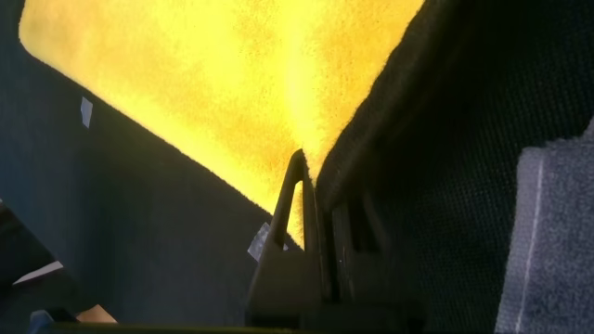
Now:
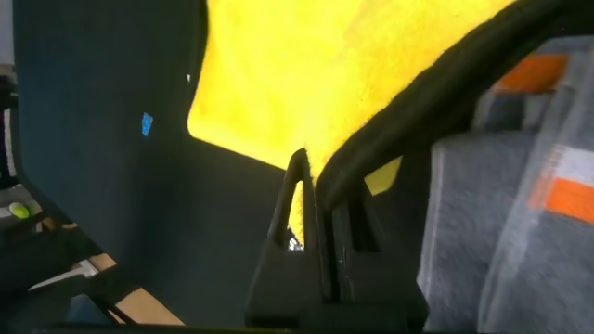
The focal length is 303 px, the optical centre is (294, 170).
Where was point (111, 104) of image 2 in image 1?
[45, 82]
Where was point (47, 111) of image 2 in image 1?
out of view
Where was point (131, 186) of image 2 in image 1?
[78, 188]
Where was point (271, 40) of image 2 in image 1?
out of view
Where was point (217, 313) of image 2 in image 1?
out of view
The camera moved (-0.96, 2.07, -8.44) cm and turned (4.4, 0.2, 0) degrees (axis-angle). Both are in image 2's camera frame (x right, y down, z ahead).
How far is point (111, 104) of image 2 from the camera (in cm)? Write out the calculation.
Match in image 1: (45, 82)
Lens distortion: small
Without the rotation = (45, 82) rotated by (-4.4, -0.2, 0) degrees = (48, 107)
Disparity in x = 48 - 111 = -63 px
Pixels from centre = 48 - 294 = -246 px
Depth = (focal length * move right - pixels from centre * move ahead) / disparity = (303 * (-0.96) - (-246) * (-8.44)) / (-63) = (-290.88 - 2076.24) / (-63) = -2367.12 / (-63) = 37.6 cm
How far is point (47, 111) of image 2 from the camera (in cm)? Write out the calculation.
Match in image 1: out of view, so can't triangulate
Depth ≈ 46.2 cm
